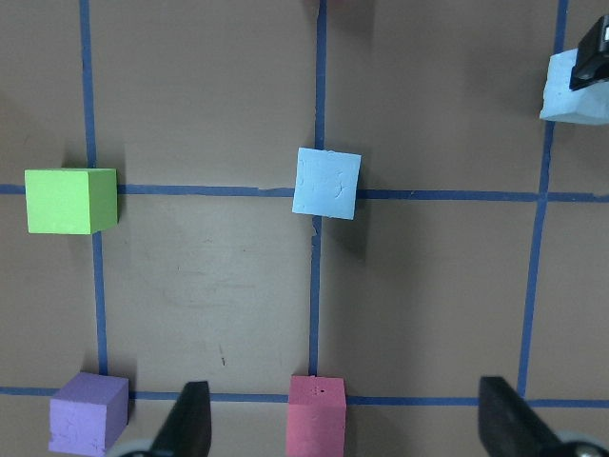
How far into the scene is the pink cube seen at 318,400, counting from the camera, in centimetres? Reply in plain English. 45.7 cm or so.
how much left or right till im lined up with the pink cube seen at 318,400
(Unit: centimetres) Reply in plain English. Looks like 0.3 cm to the left.
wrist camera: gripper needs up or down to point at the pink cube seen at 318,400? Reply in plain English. Go down.
